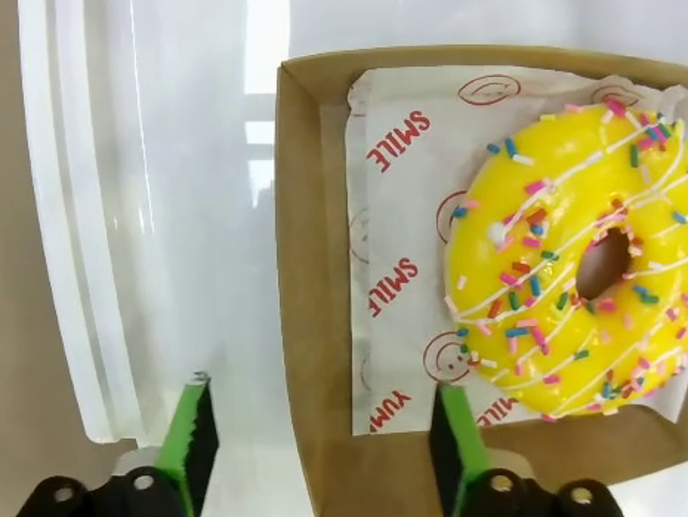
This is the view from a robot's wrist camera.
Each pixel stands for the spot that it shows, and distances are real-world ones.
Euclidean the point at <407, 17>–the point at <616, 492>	20.1 cm.
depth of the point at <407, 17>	14.0 cm.
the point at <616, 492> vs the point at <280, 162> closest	The point at <280, 162>.
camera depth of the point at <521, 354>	13.8 cm.
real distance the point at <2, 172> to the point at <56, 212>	4.5 cm.
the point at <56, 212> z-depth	12.9 cm.
